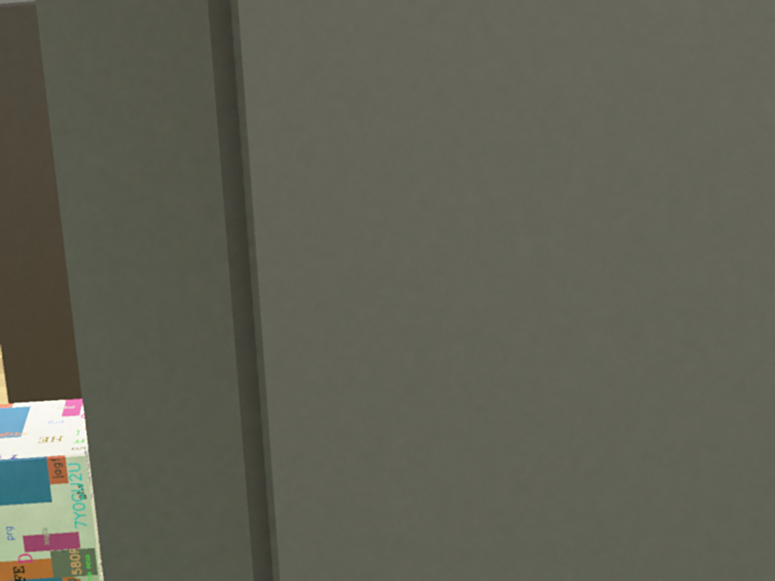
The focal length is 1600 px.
From the lens, the spot at pixel (448, 128) is about 0.258 m away.
The camera sees the spot at pixel (152, 212) at a depth of 0.321 m.
The spot at pixel (485, 253) is at a depth of 0.268 m.
The real-world distance between the spot at pixel (448, 128) and the spot at pixel (232, 385) is approximately 0.057 m.
The spot at pixel (19, 575) appears at a camera distance of 0.770 m.
Out of the spot at pixel (275, 175) and the spot at pixel (716, 453), the one further from the camera is the spot at pixel (716, 453).
